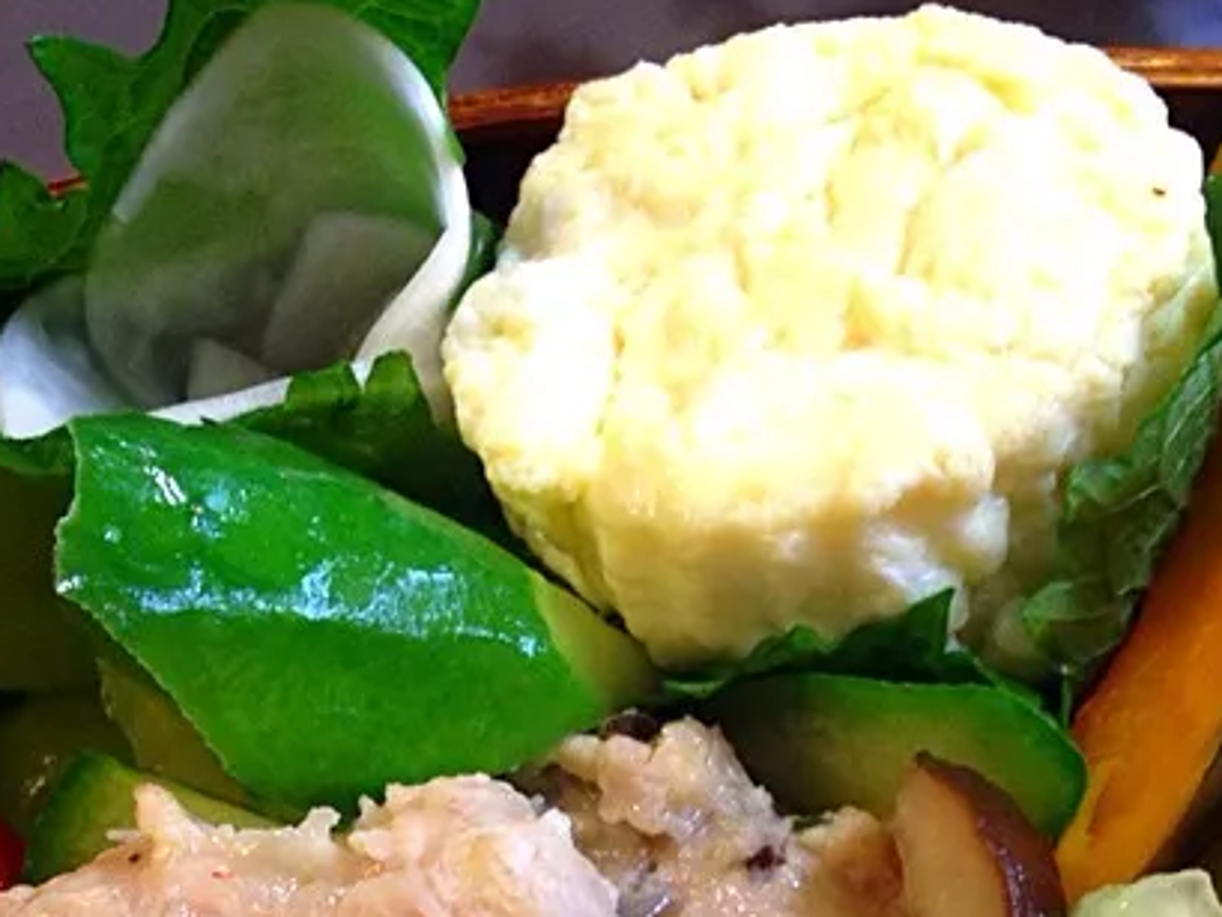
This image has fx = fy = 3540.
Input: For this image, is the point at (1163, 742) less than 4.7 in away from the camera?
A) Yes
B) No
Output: B
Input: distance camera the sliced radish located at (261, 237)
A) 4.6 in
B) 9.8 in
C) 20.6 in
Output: B
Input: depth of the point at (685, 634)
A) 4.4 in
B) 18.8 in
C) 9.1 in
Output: C
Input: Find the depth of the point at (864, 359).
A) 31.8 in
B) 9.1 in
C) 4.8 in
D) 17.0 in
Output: B
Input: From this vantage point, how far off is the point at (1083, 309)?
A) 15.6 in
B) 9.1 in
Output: B
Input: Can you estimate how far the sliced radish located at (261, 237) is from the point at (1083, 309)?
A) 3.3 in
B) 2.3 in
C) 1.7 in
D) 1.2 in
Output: B
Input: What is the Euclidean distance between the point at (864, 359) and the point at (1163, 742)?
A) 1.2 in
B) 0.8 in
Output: A
